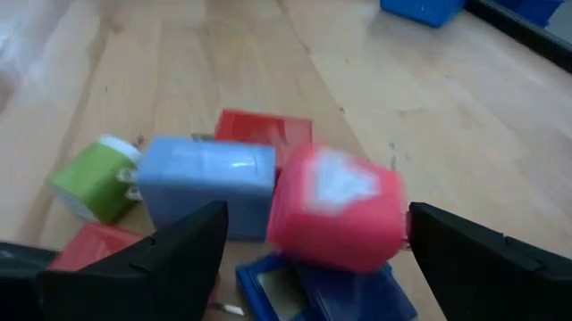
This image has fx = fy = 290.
farther of the red cube located at (x=335, y=218) and the light blue block located at (x=207, y=182): The light blue block.
farther of the surface at (x=130, y=95) and the surface at (x=317, y=304): The surface at (x=130, y=95).
farther of the surface at (x=172, y=288) and the surface at (x=319, y=185): The surface at (x=319, y=185).
farther of the surface at (x=433, y=100) and the surface at (x=227, y=166): The surface at (x=433, y=100).
the surface at (x=388, y=192) camera distance: 95mm.
Euclidean the light blue block located at (x=207, y=182)–the red cube located at (x=335, y=218): 56mm.
d(the surface at (x=319, y=185), the surface at (x=388, y=192)): 23mm.
